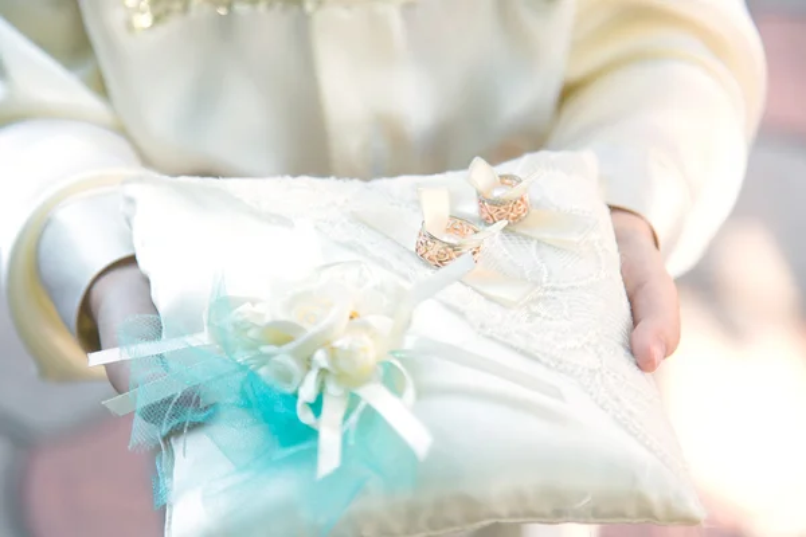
**Question:** How long is the patterned gold ring at x=446, y=246 at its longest point? Use cm.
**Answer:** 2.1 centimeters

